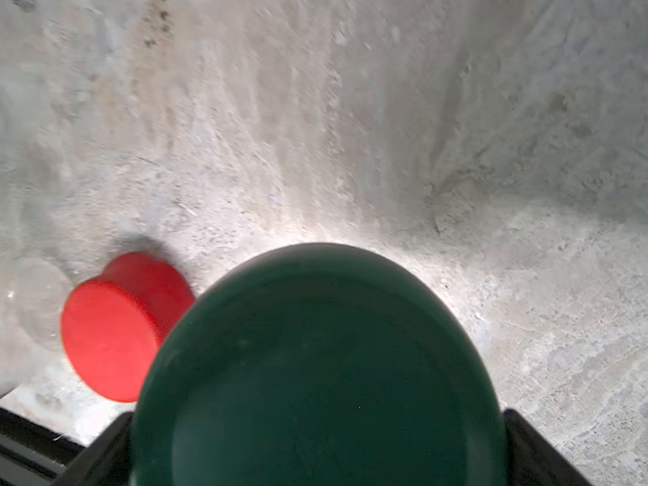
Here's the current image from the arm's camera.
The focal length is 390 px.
the dark green round lid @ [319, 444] separation from fingertips	0.8 inches
